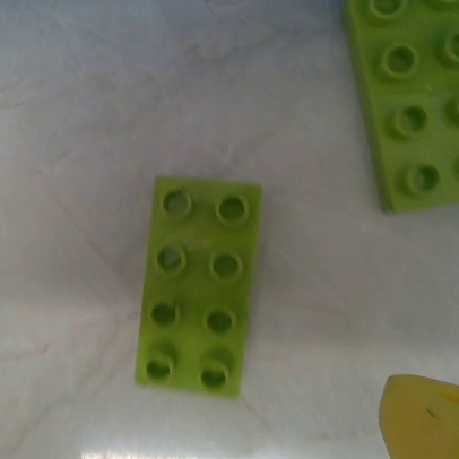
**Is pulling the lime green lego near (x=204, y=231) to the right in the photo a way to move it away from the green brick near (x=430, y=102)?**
no

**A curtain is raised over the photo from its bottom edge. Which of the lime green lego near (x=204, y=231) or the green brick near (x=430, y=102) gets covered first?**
the lime green lego

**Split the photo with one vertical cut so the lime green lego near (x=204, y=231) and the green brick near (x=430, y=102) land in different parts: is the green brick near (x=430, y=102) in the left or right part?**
right

